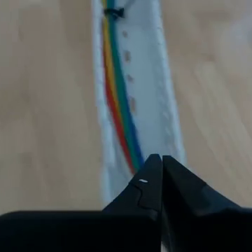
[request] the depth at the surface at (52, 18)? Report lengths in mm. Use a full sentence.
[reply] The surface at (52, 18) lies at roughly 231mm from the camera.
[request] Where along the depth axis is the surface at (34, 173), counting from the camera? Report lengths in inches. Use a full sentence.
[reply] The z-distance from the camera to the surface at (34, 173) is 7.2in.
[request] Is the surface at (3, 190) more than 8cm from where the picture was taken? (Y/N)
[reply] Y
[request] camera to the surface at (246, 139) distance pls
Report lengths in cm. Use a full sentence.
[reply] Measured from the camera, the surface at (246, 139) is 19.4cm away.
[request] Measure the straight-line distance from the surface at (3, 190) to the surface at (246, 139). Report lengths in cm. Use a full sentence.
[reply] In the real scene, the surface at (3, 190) and the surface at (246, 139) are separated by 20.3cm, point to point.
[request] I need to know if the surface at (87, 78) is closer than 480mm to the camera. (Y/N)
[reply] Y
